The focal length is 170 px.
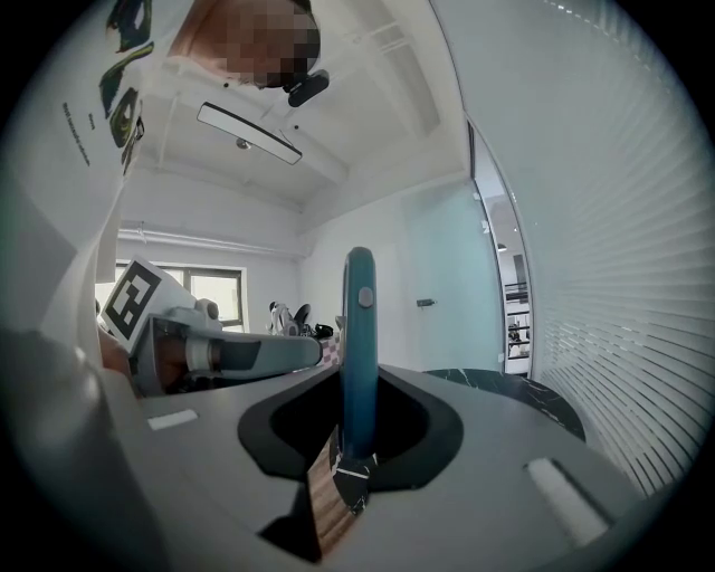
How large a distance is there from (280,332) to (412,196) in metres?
2.389

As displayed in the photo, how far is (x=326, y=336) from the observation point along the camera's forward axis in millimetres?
1735

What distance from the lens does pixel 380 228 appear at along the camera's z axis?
2.360 m

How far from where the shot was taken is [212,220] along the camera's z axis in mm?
2043

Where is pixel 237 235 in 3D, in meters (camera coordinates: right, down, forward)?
(-1.972, -0.764, 2.346)

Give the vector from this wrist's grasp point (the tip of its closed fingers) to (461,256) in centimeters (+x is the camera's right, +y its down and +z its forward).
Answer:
(121.3, -34.8, 164.5)

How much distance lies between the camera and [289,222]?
3.212m

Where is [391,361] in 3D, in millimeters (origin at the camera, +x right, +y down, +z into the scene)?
(459, 1091, 2141)

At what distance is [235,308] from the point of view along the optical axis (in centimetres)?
264.2

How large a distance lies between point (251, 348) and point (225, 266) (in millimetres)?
3169

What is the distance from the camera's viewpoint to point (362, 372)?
7.7cm

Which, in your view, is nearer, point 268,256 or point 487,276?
point 487,276

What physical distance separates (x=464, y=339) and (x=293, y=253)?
306.7 cm

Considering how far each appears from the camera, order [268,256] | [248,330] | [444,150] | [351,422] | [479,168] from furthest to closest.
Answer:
[268,256], [248,330], [444,150], [479,168], [351,422]

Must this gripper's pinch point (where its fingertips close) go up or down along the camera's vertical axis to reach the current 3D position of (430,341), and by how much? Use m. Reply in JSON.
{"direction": "down", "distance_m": 0.673}

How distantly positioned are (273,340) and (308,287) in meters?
3.200

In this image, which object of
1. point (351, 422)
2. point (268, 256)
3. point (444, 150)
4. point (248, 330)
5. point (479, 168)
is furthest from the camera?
point (268, 256)

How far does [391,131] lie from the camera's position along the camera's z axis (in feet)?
7.143

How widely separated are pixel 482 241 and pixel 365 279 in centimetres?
214.4

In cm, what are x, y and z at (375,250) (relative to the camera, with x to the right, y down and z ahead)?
(25.9, -44.8, 238.1)

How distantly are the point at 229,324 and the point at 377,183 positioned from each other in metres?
3.506

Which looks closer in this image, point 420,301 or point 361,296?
point 361,296

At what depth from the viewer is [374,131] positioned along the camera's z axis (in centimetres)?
216.7

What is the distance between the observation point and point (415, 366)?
196.2 cm

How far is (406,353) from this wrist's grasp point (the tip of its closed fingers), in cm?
221.7

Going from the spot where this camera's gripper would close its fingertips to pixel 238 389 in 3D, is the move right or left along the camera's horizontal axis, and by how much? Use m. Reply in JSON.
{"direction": "left", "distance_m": 0.047}

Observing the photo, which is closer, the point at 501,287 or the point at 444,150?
the point at 501,287
